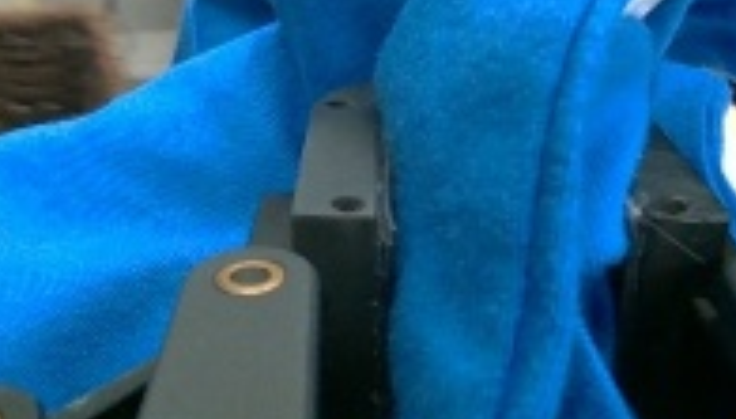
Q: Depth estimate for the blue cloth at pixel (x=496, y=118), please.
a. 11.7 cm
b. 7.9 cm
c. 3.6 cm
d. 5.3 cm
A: b
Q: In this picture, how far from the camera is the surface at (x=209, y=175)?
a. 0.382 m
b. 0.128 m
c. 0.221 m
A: b
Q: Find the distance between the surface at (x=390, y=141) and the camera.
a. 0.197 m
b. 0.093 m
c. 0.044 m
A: b
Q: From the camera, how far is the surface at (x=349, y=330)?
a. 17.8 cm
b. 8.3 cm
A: b
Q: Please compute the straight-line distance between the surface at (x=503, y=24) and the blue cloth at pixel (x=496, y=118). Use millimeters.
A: 10 mm
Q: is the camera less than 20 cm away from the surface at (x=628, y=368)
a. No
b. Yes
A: b
